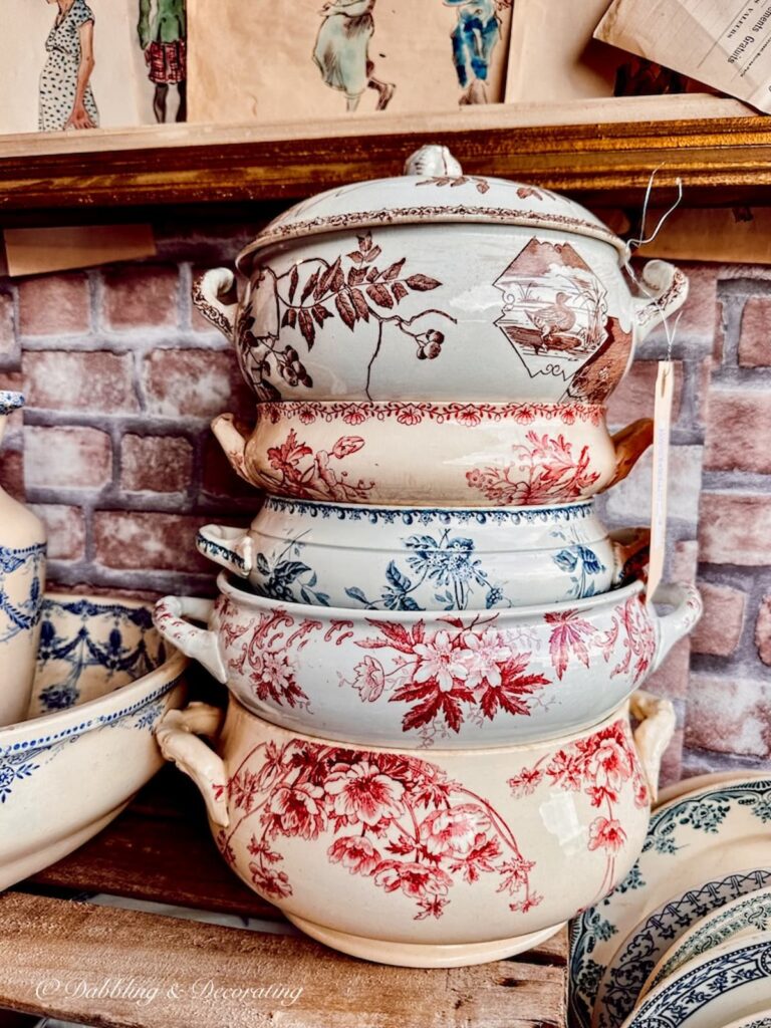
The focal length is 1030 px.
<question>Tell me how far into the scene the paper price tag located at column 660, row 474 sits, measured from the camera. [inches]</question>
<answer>~25.0 in</answer>
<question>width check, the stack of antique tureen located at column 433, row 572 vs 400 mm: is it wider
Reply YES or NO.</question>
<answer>NO</answer>
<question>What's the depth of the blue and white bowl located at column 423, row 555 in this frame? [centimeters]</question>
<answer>~58.9 cm</answer>
